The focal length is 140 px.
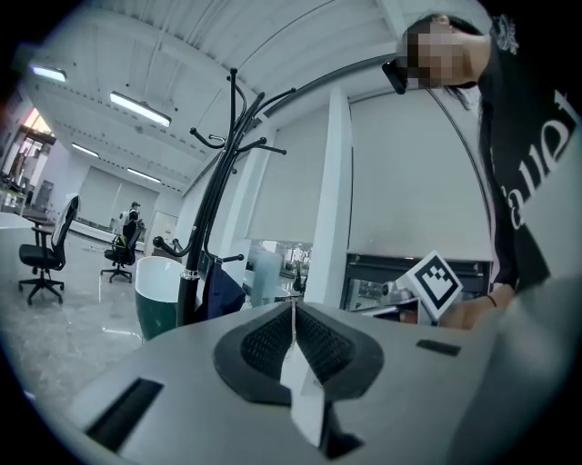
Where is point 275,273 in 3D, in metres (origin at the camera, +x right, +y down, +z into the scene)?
(-0.188, 0.468, 1.517)

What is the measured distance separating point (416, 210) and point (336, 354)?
2.559 ft

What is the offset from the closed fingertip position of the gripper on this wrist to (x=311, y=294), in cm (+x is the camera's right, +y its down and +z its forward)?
(7.2, 21.0, 44.1)

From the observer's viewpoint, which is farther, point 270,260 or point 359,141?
point 270,260

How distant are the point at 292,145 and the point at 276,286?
1.51m

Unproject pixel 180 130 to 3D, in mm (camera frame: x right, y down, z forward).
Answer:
(-2130, -1956, 1806)

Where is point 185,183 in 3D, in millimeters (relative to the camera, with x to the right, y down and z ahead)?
(-3366, -1565, 3522)

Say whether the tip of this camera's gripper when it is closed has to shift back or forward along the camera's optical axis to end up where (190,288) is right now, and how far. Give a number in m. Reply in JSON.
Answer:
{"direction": "forward", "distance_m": 0.191}

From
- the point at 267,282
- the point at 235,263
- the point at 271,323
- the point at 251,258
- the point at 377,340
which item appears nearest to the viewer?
the point at 377,340

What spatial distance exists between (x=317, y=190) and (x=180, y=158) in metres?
3.73

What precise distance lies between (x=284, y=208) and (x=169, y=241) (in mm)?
3515

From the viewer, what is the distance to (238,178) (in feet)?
6.21

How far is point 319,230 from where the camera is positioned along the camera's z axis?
2.012ft

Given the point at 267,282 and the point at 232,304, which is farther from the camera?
the point at 267,282

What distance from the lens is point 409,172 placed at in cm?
59.0

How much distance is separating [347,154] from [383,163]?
0.23 metres

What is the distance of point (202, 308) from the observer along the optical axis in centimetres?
32.5

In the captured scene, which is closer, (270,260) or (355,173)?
(355,173)

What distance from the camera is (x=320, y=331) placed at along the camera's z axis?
0.08 meters

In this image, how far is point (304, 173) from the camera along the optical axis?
1.00m

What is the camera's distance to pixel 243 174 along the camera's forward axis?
4.450 feet

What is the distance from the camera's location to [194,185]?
3447 mm

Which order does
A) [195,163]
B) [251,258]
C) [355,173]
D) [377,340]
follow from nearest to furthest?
1. [377,340]
2. [355,173]
3. [251,258]
4. [195,163]

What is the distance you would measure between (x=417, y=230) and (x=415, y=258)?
0.443 ft

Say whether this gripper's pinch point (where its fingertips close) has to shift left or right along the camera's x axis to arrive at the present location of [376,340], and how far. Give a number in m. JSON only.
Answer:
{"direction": "right", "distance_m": 0.037}

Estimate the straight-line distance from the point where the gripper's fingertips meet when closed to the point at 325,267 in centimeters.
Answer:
46.6

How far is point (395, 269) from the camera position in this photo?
0.59 meters
